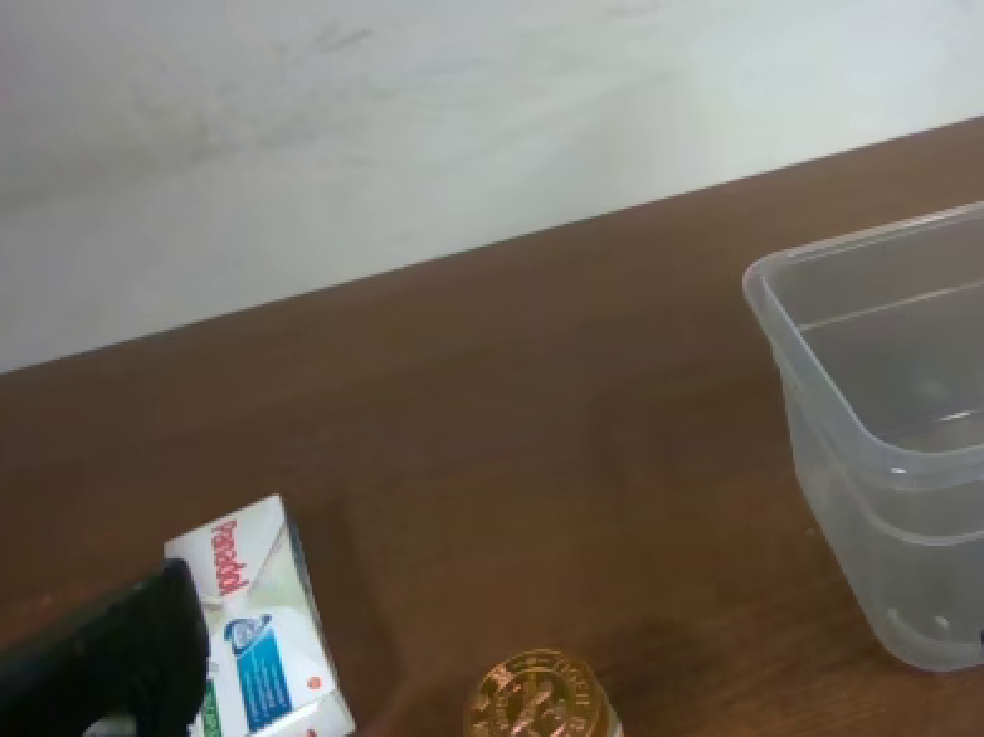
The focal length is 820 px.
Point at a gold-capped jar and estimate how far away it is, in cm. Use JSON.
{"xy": [539, 715], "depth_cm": 21.9}
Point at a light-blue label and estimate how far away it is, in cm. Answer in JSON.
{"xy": [265, 695], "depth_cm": 27.1}
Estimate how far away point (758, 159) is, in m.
0.642
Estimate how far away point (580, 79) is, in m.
0.590
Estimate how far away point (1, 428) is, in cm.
53.1
